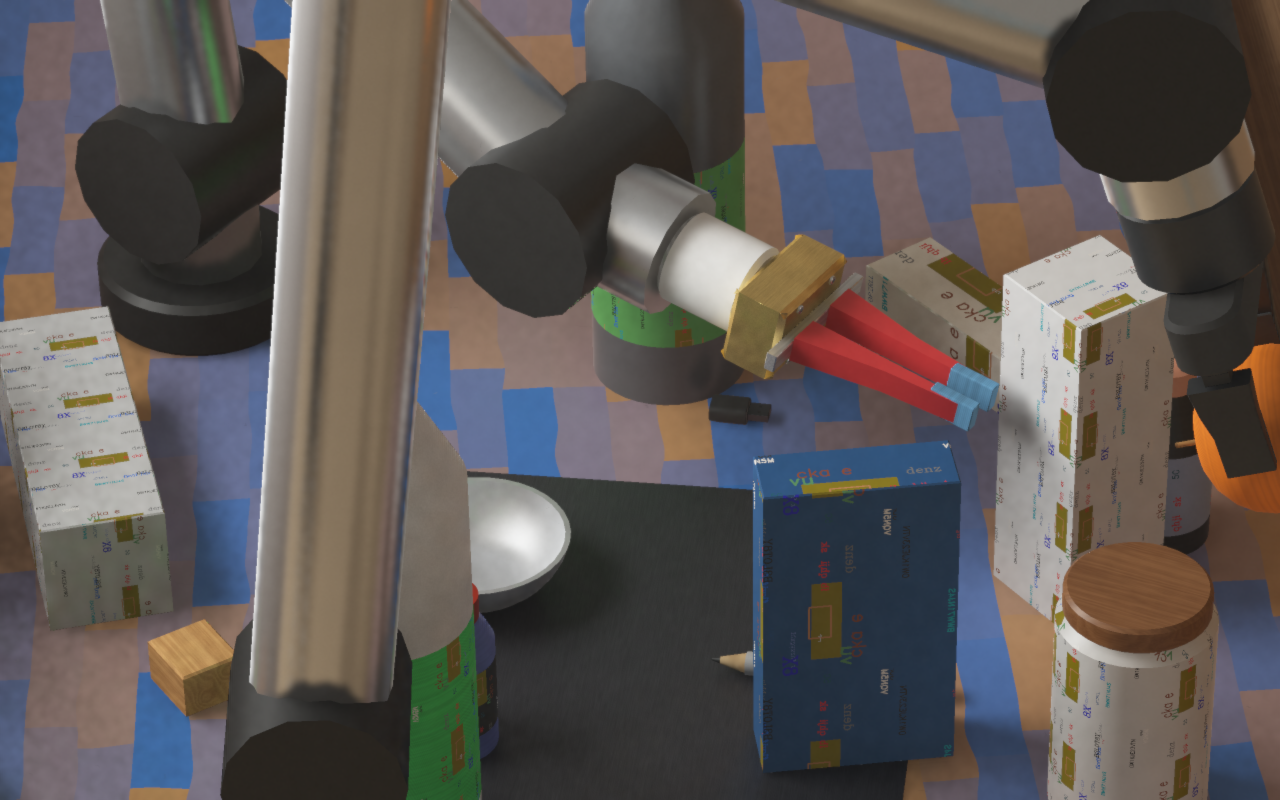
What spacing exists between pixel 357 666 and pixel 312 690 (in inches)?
0.91

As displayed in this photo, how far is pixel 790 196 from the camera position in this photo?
9.764 ft

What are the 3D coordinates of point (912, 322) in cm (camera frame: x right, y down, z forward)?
(15.6, -4.4, 282.8)

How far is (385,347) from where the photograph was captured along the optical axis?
6.935 ft

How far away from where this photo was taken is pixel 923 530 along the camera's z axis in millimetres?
2454

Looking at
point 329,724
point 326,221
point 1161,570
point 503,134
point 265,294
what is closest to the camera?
point 326,221

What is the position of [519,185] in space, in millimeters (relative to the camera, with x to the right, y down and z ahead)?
(-63, -113, 2591)

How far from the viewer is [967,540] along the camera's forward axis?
8.839 ft

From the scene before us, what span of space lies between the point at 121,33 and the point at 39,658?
1.224 feet

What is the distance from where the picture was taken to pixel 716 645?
2620 mm

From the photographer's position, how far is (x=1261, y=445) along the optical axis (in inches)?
83.90

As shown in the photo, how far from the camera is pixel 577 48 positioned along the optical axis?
3.119 m

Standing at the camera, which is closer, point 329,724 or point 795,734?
point 329,724

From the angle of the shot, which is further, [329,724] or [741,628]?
[741,628]

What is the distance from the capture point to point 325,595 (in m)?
2.185

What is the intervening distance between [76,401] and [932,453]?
0.514 meters

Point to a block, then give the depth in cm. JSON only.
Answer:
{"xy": [192, 666], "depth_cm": 257.1}

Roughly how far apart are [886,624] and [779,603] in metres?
0.058
